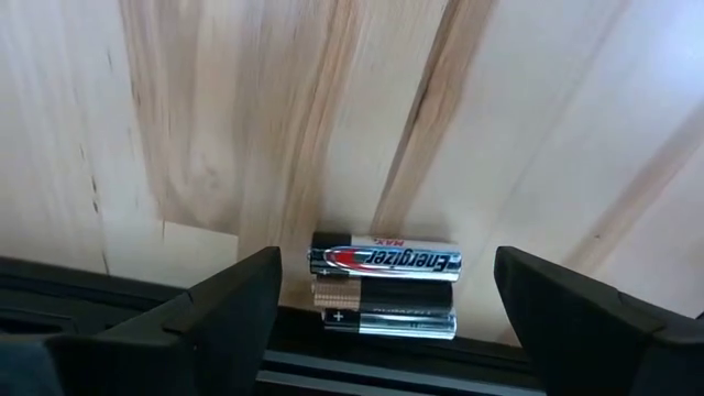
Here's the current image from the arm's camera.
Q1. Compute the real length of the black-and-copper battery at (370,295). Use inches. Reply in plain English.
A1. The longest side of the black-and-copper battery at (370,295) is approximately 1.8 inches.

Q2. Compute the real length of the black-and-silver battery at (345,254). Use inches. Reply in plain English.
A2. The longest side of the black-and-silver battery at (345,254) is approximately 1.8 inches.

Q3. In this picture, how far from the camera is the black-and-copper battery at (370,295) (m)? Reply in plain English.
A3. Relative to the camera, the black-and-copper battery at (370,295) sits at a depth of 0.114 metres.

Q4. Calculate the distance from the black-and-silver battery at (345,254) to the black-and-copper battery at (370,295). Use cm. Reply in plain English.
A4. A string stretched from the black-and-silver battery at (345,254) to the black-and-copper battery at (370,295) would measure 1.8 centimetres.

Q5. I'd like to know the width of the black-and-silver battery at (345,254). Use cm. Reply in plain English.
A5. In reality, the black-and-silver battery at (345,254) is 1.1 centimetres wide.

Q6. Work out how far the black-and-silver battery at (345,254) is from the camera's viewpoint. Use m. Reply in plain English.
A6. The black-and-silver battery at (345,254) lies at roughly 0.106 metres from the camera.

